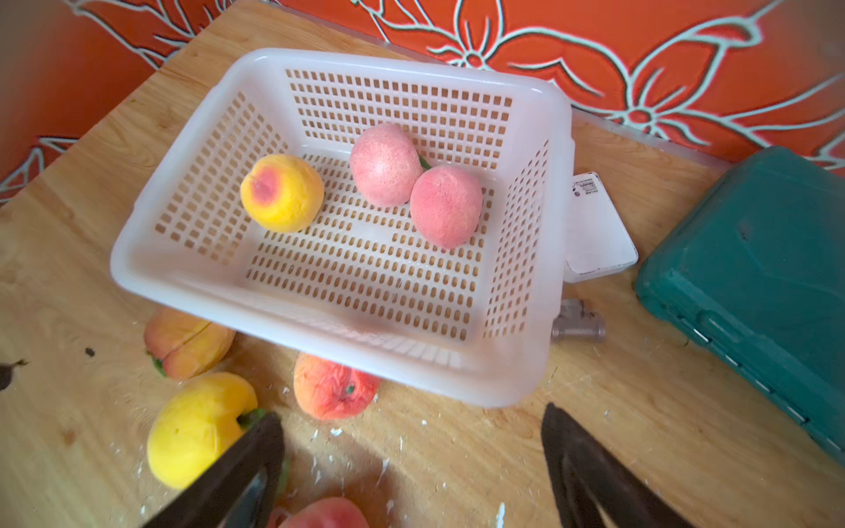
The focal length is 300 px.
Width of the basket please. (in millimeters) approximately 362 mm
How far does the basket at 432,317 sit from the orange peach at 332,389 (millimeters)? approximately 116 mm
Which of the basket and the orange peach at 332,389 is at the greater distance from the camera? the basket
